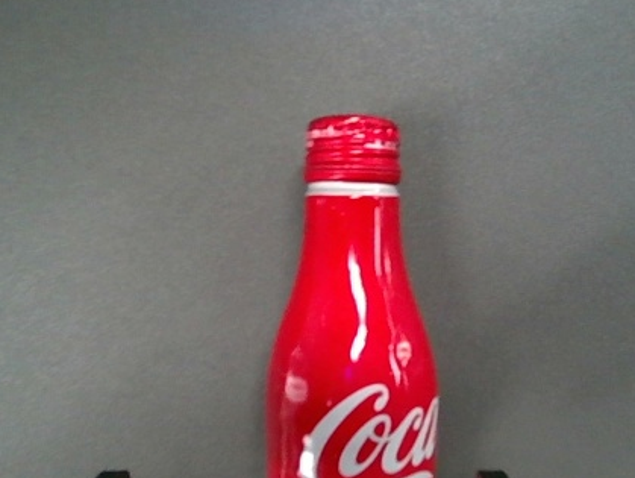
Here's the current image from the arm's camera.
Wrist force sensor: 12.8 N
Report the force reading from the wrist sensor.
12.8 N

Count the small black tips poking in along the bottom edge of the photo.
There are two small black tips along the bottom edge.

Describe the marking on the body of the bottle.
It has flowing white script lettering on it.

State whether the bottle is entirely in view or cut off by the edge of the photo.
The bottle is cut off by the bottom edge of the photo.

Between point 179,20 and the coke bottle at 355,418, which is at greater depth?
point 179,20

